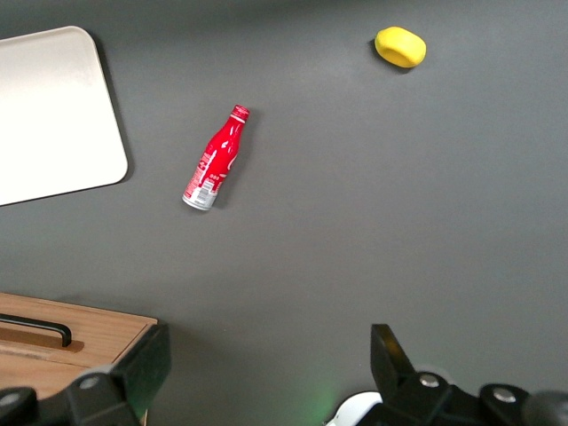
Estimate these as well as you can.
### need width of the coke bottle at x=214, y=161
Reply in plain English.
Side to side, the width of the coke bottle at x=214, y=161 is about 5.2 centimeters.

### I want to know how far the coke bottle at x=214, y=161 is from the camera. Reply in plain English.
From the lens, the coke bottle at x=214, y=161 is about 57.9 centimeters away.

### Compute the real length of the coke bottle at x=214, y=161. Reply in plain English.
The true length of the coke bottle at x=214, y=161, not its pixel size, is 19.0 centimeters.

### How far would I have to move to get from the coke bottle at x=214, y=161 to the wooden two-drawer cabinet at x=54, y=342 in a straight line? Reply in plain English.
A straight line from the coke bottle at x=214, y=161 to the wooden two-drawer cabinet at x=54, y=342 would be 38.7 centimeters long.

